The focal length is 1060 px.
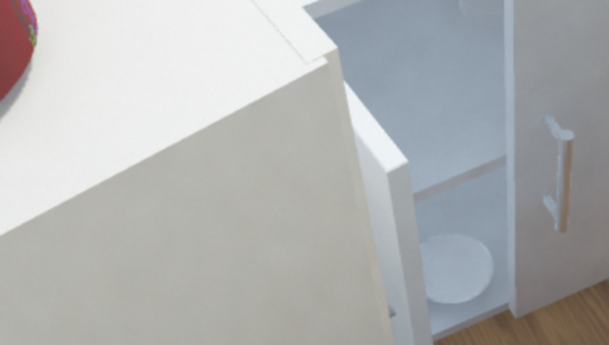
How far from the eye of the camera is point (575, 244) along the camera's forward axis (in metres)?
0.991

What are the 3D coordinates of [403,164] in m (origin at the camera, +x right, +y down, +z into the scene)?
(0.055, -0.005, 0.590)

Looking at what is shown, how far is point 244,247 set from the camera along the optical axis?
0.398m

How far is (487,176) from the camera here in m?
1.156

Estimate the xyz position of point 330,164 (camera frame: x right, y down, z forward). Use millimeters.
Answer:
(10, -3, 392)

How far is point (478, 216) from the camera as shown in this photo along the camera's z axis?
1125 mm

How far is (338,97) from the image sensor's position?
376mm

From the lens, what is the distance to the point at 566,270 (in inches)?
40.15

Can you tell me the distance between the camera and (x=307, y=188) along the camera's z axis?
0.394 meters

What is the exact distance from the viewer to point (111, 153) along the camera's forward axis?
1.136ft

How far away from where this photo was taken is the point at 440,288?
1071 millimetres
